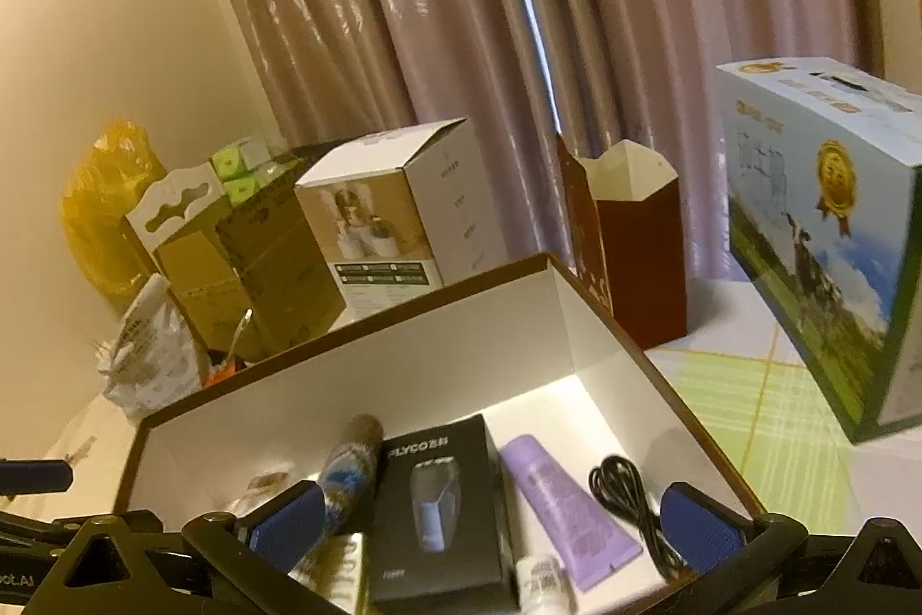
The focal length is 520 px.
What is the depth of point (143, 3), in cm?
108.5
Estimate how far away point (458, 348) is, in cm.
37.7
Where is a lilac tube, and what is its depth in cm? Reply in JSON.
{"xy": [591, 546], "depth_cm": 29.3}
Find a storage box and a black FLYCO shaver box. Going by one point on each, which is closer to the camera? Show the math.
Storage box: pixel (400, 214), depth ≈ 42.1 cm
Black FLYCO shaver box: pixel (438, 540), depth ≈ 28.4 cm
Comparison: 28.4 < 42.1
Closer to the camera: black FLYCO shaver box
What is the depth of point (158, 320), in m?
0.94
